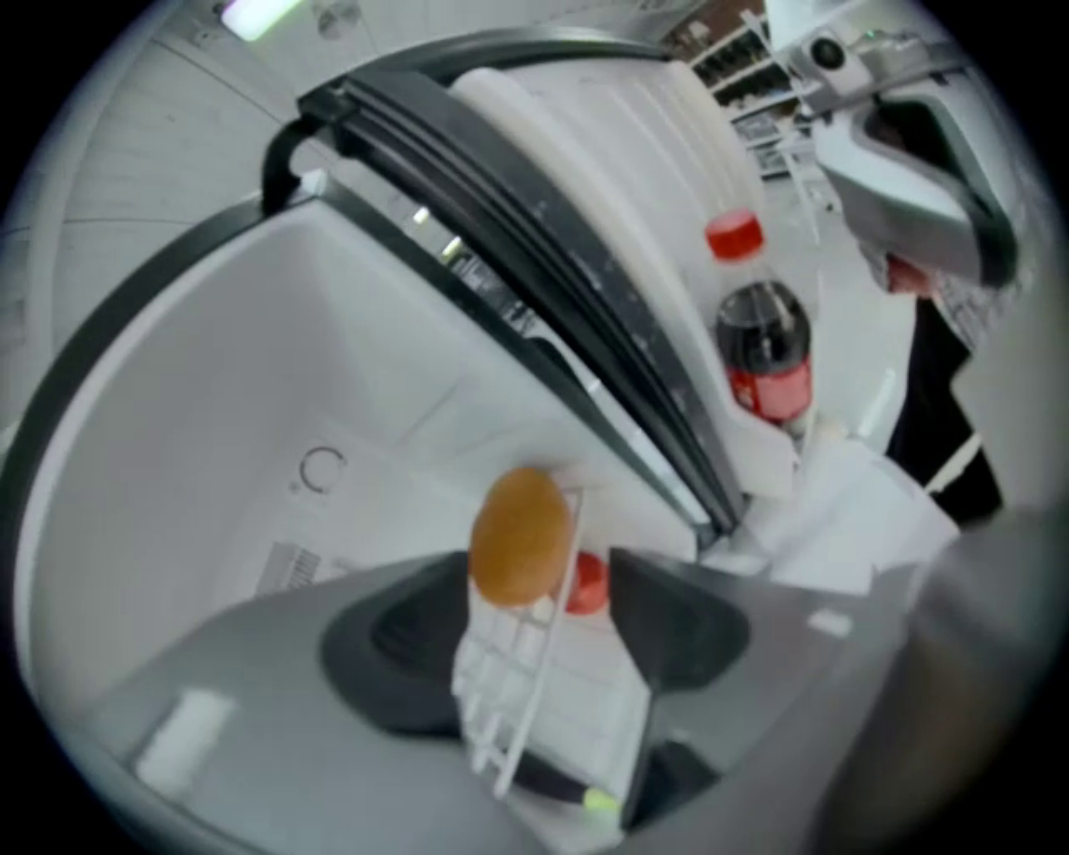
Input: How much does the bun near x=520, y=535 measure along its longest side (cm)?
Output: 9.0
